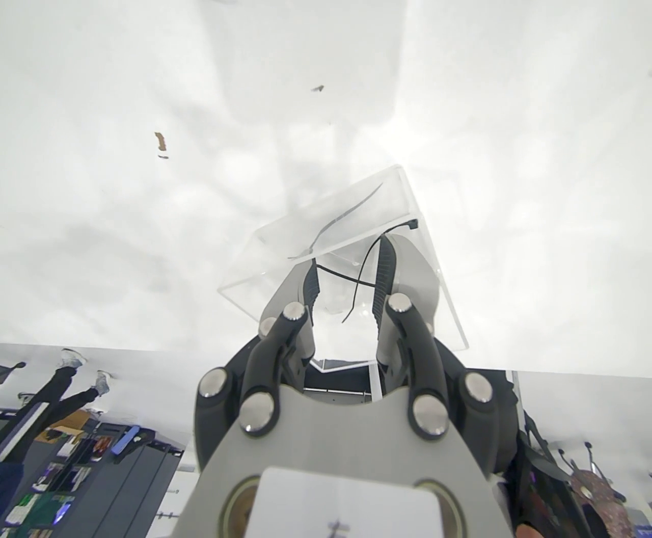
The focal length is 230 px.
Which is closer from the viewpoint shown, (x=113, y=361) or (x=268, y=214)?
(x=268, y=214)

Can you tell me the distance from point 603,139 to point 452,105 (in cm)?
6.5

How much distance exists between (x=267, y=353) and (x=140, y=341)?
25.4cm

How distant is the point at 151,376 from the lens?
2.126 metres

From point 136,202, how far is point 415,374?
0.162 meters

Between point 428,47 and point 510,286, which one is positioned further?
point 510,286

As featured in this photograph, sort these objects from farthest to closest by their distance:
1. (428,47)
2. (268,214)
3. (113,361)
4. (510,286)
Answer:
(113,361), (510,286), (268,214), (428,47)

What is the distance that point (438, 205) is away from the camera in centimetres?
11.6

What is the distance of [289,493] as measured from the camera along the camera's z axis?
0.152 ft

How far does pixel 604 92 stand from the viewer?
82mm

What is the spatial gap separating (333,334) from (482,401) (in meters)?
0.154

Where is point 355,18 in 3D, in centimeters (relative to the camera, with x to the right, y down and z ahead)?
(0.3, -7.6, 7.4)

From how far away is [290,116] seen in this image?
0.094m

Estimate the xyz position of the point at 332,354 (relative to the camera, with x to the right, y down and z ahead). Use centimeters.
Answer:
(-1.4, 10.5, 23.1)

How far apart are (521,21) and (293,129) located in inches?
3.35

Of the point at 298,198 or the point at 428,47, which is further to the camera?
the point at 298,198

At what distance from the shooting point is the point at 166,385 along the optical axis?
226.6 cm

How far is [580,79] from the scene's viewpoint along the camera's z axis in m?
0.080

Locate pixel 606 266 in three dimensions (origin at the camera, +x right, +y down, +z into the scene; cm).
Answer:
(15.5, 0.9, 13.5)

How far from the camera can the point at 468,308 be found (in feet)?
0.557

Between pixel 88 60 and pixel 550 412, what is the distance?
3.147 meters

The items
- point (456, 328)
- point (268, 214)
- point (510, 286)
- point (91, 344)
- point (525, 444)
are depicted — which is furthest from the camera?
point (525, 444)

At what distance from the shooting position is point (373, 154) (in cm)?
10.1
